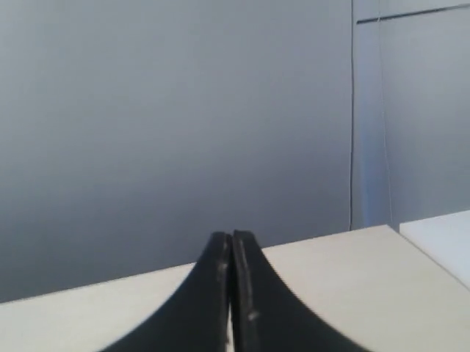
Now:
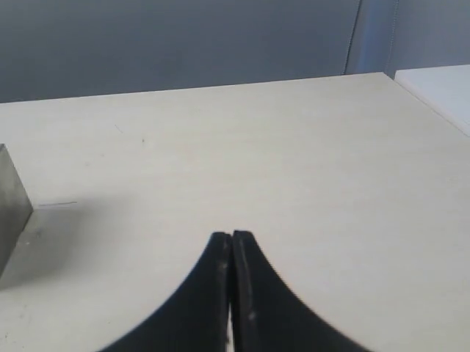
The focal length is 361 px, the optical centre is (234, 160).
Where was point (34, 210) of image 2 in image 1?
out of view
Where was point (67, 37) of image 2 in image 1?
[90, 214]
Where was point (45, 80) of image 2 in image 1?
[66, 254]
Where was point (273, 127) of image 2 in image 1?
hidden
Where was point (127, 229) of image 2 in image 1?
out of view
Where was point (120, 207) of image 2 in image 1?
out of view
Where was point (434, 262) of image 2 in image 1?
out of view
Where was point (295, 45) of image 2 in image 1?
[299, 200]
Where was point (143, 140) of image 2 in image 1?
hidden
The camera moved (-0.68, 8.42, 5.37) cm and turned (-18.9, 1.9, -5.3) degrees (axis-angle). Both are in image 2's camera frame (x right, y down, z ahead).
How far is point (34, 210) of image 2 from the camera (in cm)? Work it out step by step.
Match in image 1: out of view, so can't triangulate
Estimated depth: about 40.1 cm
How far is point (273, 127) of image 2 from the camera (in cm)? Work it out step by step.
Match in image 1: hidden, so can't triangulate
Estimated depth: about 52.8 cm
